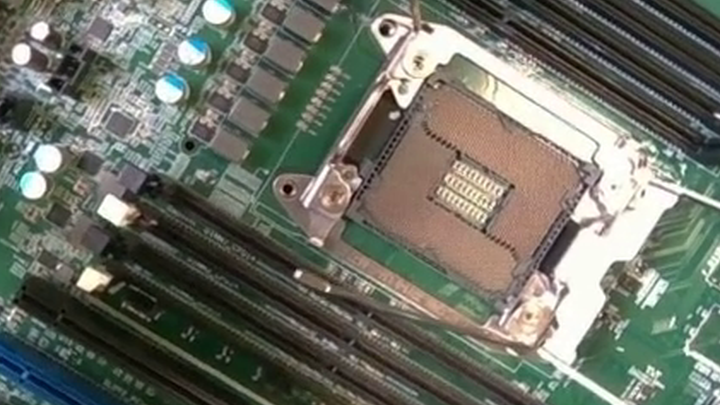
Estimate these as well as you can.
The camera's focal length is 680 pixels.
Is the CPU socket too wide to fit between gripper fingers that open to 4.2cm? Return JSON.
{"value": true}
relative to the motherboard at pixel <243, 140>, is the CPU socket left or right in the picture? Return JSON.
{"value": "right"}
